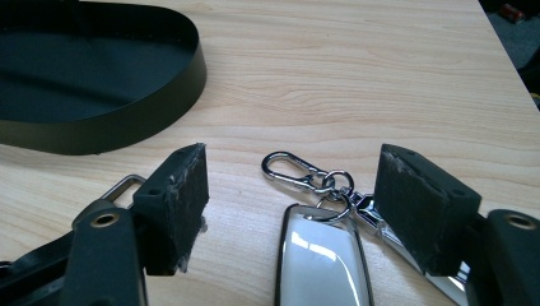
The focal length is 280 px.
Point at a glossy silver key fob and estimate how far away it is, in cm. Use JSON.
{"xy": [322, 278], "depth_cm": 11.4}
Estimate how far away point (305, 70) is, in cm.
23.3
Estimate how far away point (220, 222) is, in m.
0.147
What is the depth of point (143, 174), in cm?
16.9
